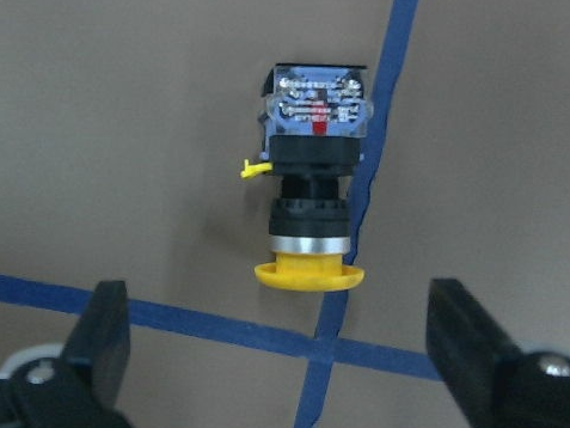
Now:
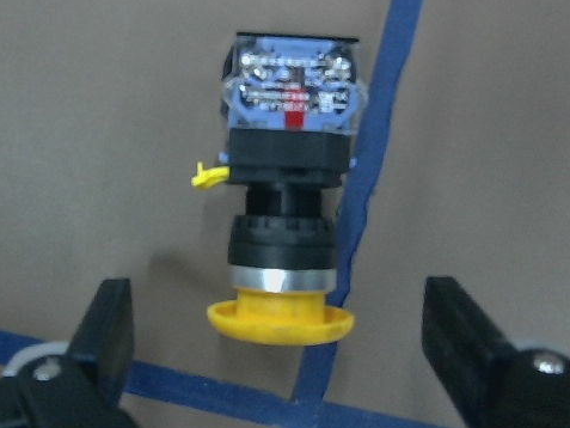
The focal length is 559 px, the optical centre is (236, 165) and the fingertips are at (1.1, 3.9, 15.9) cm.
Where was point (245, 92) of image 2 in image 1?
[283, 108]
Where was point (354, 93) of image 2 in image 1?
[363, 107]
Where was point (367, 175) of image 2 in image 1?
[370, 164]
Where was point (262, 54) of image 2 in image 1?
[295, 79]
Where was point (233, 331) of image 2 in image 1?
[276, 284]
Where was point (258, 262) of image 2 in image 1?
[293, 233]
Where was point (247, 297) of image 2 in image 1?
[285, 258]
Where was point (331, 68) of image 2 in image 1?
[346, 88]
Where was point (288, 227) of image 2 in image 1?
[316, 207]
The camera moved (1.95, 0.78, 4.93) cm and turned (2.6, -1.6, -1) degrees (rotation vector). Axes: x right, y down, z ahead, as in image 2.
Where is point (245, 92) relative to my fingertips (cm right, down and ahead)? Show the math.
Match in image 1: (283, 108)
Lens distortion: small
With the camera's turn undone = (283, 108) rotated by (-2.6, 1.6, 1) degrees = (299, 134)
Disparity in x = 299 - 245 = 54 px
Pixels from centre = 299 - 236 = 63 px
Depth = (focal length * move right - pixels from centre * move ahead) / disparity = (559 * 1.95 - 63 * 4.93) / 54 = (1090.05 - 310.59) / 54 = 779.46 / 54 = 14.4 cm
Right of the camera = (x - centre x) * depth / focal length = (245 - 236) * 14.4 / 559 = 0.2 cm
Down from the camera = (y - centre y) * depth / focal length = (92 - 165) * 14.4 / 559 = -1.9 cm
Offset = (right, down, depth) - fingertips = (0.2, -1.9, 14.4) - (1.1, 3.9, 15.9) = (-0.9, -5.8, -1.5) cm
Between the fingers? no
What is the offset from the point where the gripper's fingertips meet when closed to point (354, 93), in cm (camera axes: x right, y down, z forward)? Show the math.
Match in image 1: (363, 107)
Lens distortion: small
With the camera's turn undone = (363, 107) rotated by (-2.6, 1.6, 1) degrees = (380, 135)
Disparity in y = 135 - 93 = 42 px
Pixels from centre = 135 - 165 = -30 px
Depth = (focal length * move down - pixels from centre * move ahead) / disparity = (559 * 0.78 - (-30) * 4.93) / 42 = (436.02 - (-147.9)) / 42 = 583.92 / 42 = 13.9 cm
Right of the camera = (x - centre x) * depth / focal length = (354 - 236) * 13.9 / 559 = 2.9 cm
Down from the camera = (y - centre y) * depth / focal length = (93 - 165) * 13.9 / 559 = -1.8 cm
Offset = (right, down, depth) - fingertips = (2.9, -1.8, 13.9) - (1.1, 3.9, 15.9) = (1.8, -5.7, -2.0) cm
Between the fingers? no
